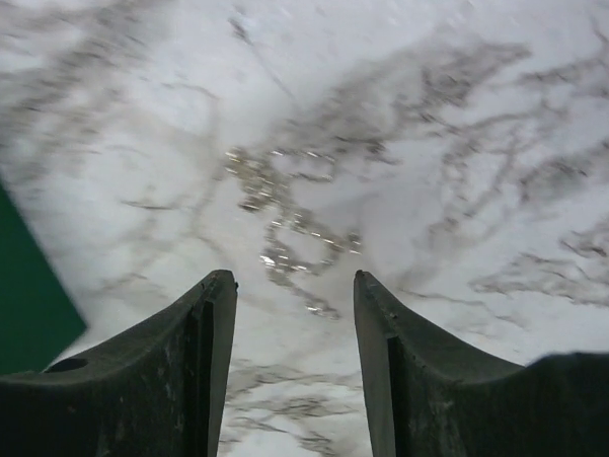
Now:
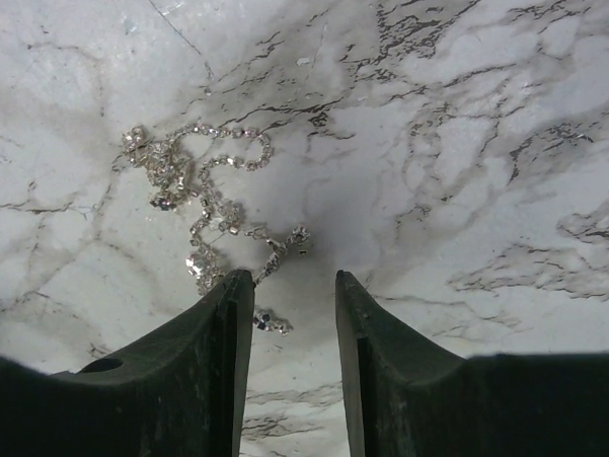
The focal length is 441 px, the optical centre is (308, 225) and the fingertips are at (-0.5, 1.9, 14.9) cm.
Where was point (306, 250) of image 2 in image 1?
[357, 250]
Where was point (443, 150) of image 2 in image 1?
[468, 176]
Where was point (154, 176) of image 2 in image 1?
[245, 185]
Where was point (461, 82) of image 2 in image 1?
[483, 125]
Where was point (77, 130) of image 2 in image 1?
[193, 147]
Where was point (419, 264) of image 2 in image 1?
[446, 267]
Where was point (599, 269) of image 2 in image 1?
[594, 279]
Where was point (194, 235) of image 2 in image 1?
[269, 233]
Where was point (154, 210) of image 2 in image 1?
[241, 211]
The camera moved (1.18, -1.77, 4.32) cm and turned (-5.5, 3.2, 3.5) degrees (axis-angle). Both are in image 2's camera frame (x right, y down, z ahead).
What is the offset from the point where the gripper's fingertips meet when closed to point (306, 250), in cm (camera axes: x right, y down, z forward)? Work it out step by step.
Same point in image 1: (357, 250)
Lens distortion: small
Without the rotation = (357, 250) rotated by (5.5, -3.2, -3.5) degrees = (332, 205)
Parallax in y = 205 − 250 = -45 px
Pixels from centre = 205 − 225 = -20 px
Depth = (focal length × move down − pixels from centre × move ahead) / parallax = (441 × (-1.77) − (-20) × 4.32) / (-45) = (-780.57 − (-86.4)) / (-45) = -694.17 / (-45) = 15.4 cm
Right of the camera = (x − centre x) × depth / focal length = (306 − 308) × 15.4 / 441 = -0.1 cm
Down from the camera = (y − centre y) × depth / focal length = (250 − 225) × 15.4 / 441 = 0.9 cm
From the fingertips = (right, down, depth) − fingertips = (-0.1, 0.9, 15.4) − (-0.5, 1.9, 14.9) = (0.4, -1.0, 0.5) cm
Between the fingers? maybe
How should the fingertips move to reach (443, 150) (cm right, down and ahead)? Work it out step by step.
Same point in image 1: (468, 176)
Lens distortion: small
Without the rotation = (468, 176) rotated by (5.5, -3.2, -3.5) degrees = (438, 125)
Parallax in y = 125 − 150 = -25 px
Pixels from centre = 125 − 225 = -100 px
Depth = (focal length × move down − pixels from centre × move ahead) / parallax = (441 × (-1.77) − (-100) × 4.32) / (-25) = (-780.57 − (-432)) / (-25) = -348.57 / (-25) = 13.9 cm
Right of the camera = (x − centre x) × depth / focal length = (443 − 308) × 13.9 / 441 = 4.3 cm
Down from the camera = (y − centre y) × depth / focal length = (150 − 225) × 13.9 / 441 = -2.4 cm
From the fingertips = (right, down, depth) − fingertips = (4.3, -2.4, 13.9) − (-0.5, 1.9, 14.9) = (4.8, -4.3, -1.0) cm
Between the fingers? no
